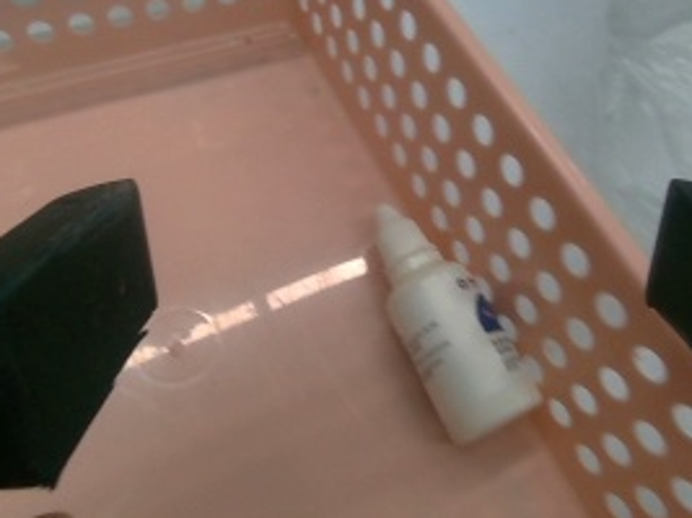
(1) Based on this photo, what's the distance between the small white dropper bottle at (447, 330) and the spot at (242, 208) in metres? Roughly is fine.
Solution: 0.09
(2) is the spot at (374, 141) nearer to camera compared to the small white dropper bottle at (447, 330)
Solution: No
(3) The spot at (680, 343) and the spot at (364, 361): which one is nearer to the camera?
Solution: spot at (680, 343)
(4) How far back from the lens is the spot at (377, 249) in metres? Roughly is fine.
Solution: 0.21
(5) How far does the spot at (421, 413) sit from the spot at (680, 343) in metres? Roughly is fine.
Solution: 0.09
